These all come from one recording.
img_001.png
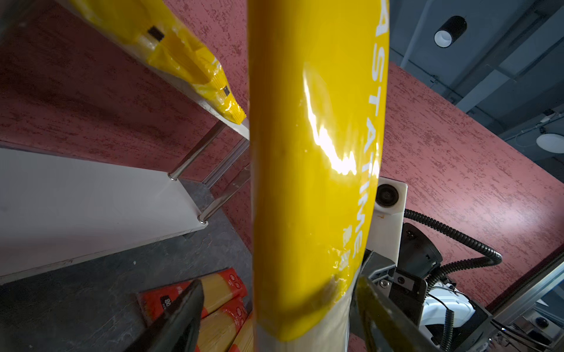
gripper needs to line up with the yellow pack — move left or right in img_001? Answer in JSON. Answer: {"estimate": "left"}
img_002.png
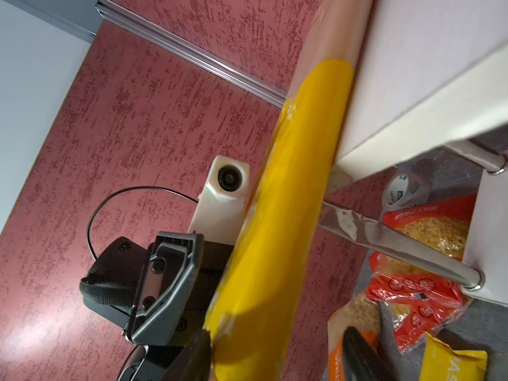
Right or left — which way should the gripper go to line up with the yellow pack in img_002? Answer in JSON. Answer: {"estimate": "right"}
